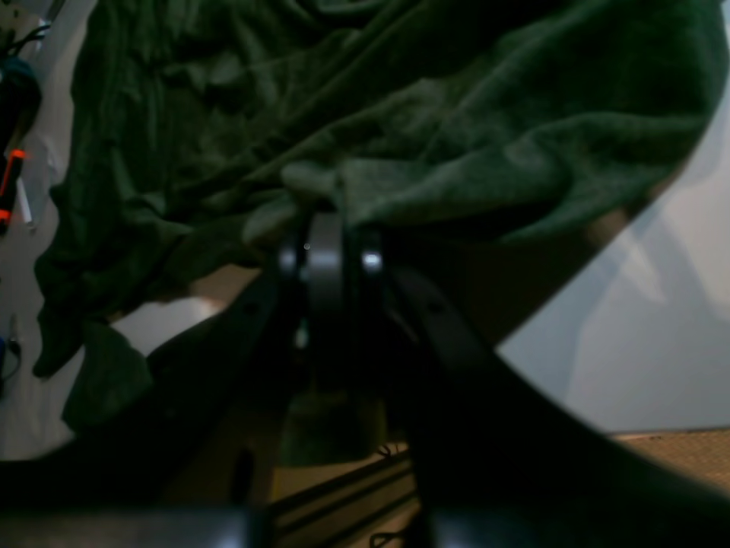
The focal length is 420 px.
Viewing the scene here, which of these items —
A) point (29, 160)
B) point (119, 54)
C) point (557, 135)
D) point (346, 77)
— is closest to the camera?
point (557, 135)

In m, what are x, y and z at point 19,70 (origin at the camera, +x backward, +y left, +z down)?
(-0.608, 0.530, -0.312)

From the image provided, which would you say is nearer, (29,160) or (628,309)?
(628,309)

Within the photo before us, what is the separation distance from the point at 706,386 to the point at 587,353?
0.109ft

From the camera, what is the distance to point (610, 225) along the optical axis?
0.153m

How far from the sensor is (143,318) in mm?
333

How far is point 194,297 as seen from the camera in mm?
295

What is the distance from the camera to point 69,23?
23.16 inches

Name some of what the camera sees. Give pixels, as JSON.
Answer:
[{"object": "shirt", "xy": [391, 129]}]

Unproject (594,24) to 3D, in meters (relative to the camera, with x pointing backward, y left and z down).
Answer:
(-0.130, -0.070, -0.076)

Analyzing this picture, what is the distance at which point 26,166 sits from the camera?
60.7 centimetres

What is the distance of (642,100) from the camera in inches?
5.24

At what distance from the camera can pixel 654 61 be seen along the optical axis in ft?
0.423

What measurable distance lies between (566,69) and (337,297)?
11.0cm

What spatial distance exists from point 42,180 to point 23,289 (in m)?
0.153

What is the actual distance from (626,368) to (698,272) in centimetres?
3.8

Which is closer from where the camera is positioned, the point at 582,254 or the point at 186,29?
the point at 582,254

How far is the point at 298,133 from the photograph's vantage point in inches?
9.11
